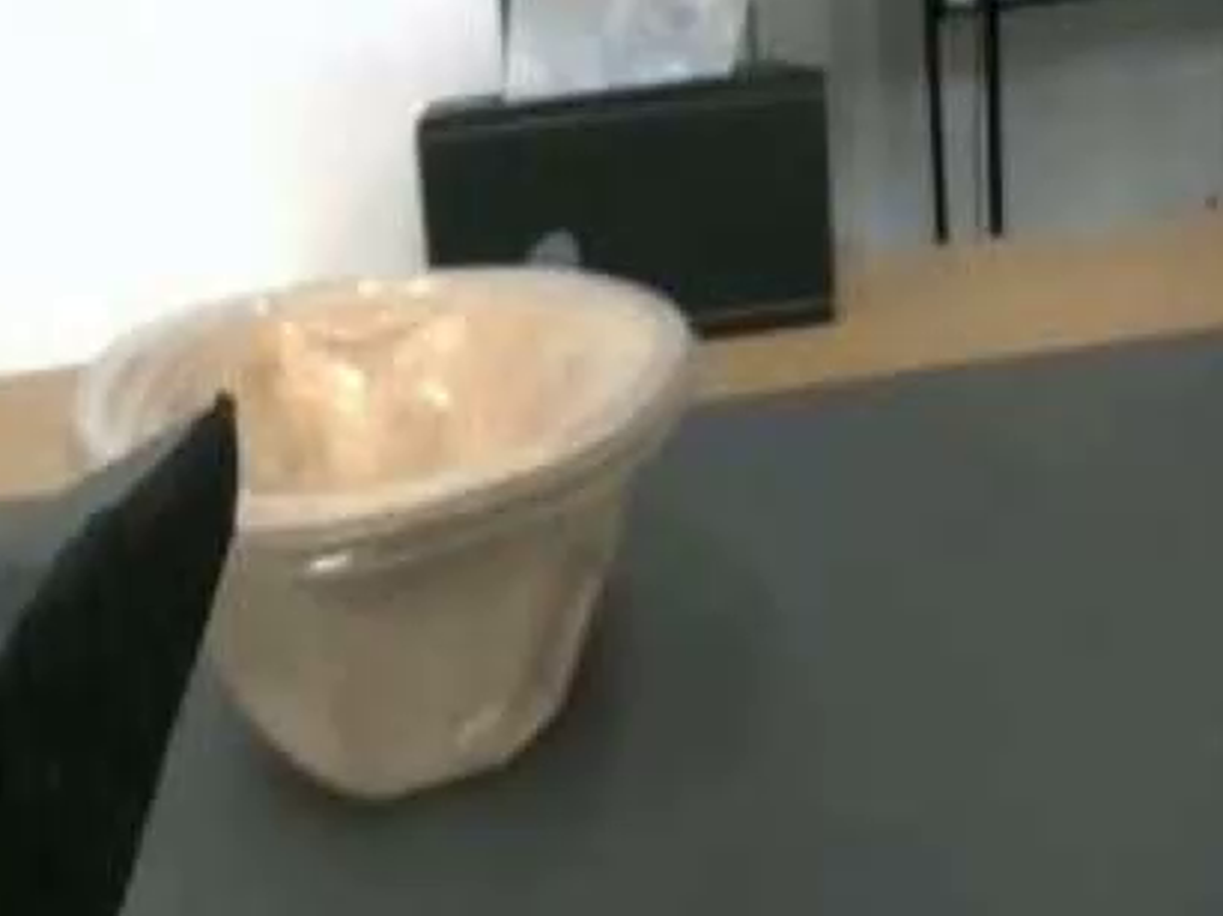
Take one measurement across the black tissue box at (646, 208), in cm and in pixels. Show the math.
Physical size ≈ 19.5 cm
Edge pixels: (424, 228), (828, 192)
Size in the image = √((828 - 424)² + (228 - 192)²) = 406 px
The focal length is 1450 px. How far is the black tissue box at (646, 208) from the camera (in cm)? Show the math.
Distance = focal length × physical size / size in the image = 1450 × 19.5 / 406 = 69.6 cm
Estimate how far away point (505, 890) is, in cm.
30.9
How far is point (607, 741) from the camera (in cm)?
36.0
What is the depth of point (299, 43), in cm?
84.0
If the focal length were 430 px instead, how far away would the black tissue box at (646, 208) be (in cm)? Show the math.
Distance = focal length × physical size / size in the image = 430 × 19.5 / 406 = 20.7 cm
